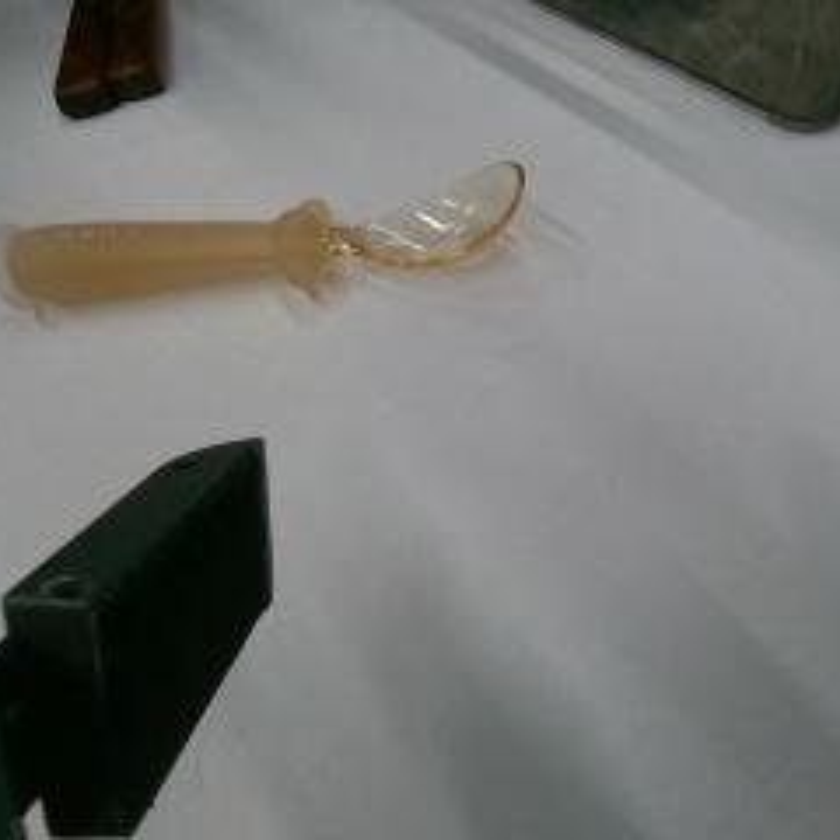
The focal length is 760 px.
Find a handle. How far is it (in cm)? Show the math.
Pixel: (106, 260)
Endpoints: (157, 221), (163, 291)
Apparent size = sqrt((163 - 157)^2 + (291 - 221)^2) = 70 px
Real size ≈ 1.7 cm
Depth = focal length * real size / apparent size = 760 * 1.7 / 70 = 18.5 cm
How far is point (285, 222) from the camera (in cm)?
18.3
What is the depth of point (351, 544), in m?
0.143
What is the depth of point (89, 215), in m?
0.213
